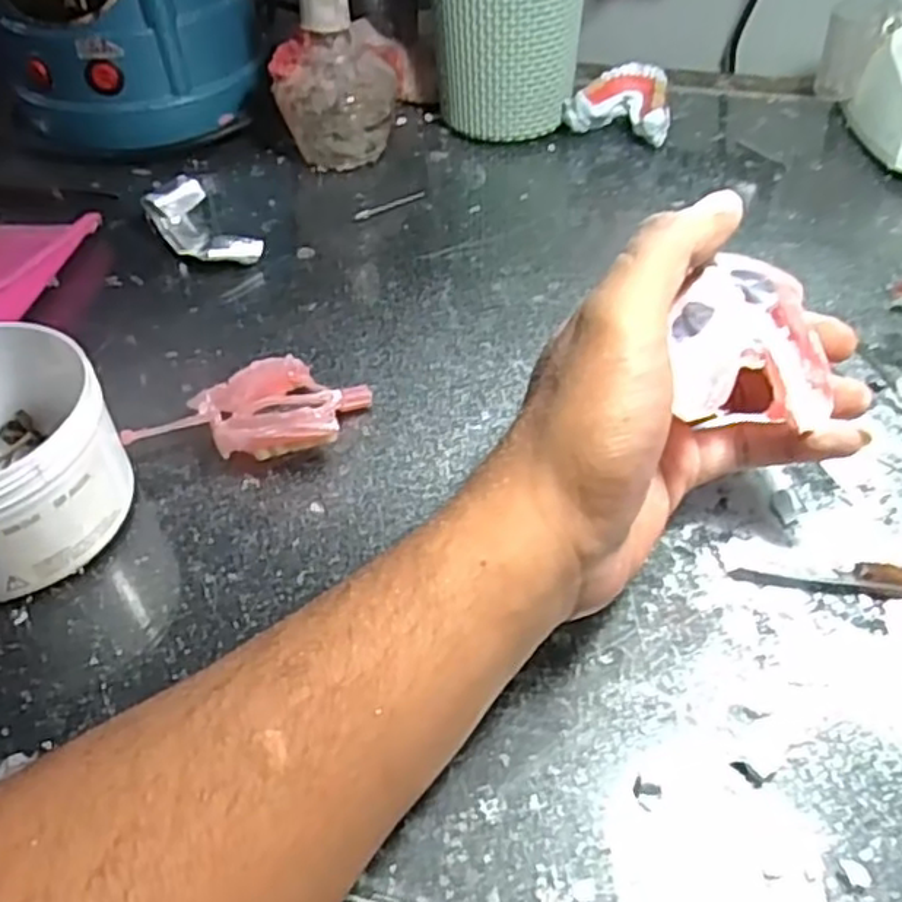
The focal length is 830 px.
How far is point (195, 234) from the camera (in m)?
0.446
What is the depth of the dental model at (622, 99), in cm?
54.5
